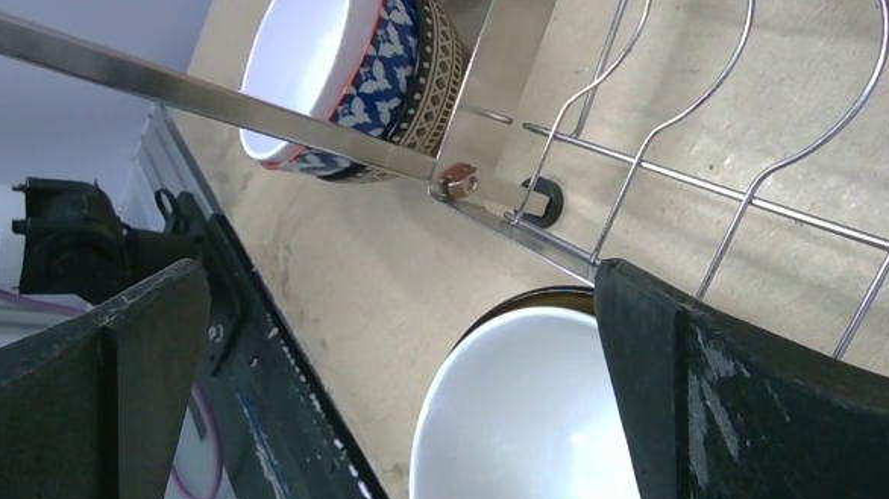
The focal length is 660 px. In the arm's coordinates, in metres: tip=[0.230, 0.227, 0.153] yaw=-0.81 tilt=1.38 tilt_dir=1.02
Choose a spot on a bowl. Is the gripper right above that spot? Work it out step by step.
Bowl: at (522, 481)
Going straight down, the gripper lands at: (716, 331)
Gap right in the picture ≈ -0.062 m
Gap up in the picture ≈ -0.050 m
Picture right, in the arm's axes = (cos(yaw), sin(yaw)) = (cos(-0.81), sin(-0.81)) = (0.689, -0.724)
Picture up, in the arm's axes = (-sin(yaw), cos(yaw)) = (0.724, 0.689)
Move = gap right × picture right + gap up × picture up = -0.062 × (0.689, -0.724) + (-0.050) × (0.724, 0.689) = (-0.079, 0.010) m
Target = tip + move = (0.230, 0.227) + (-0.079, 0.010) = (0.151, 0.237) m
Distance to move = √((-0.079)² + 0.010²) = 0.080 m
Lined up (within 0.02 m)? 0.080 ≥ 0.02, so no
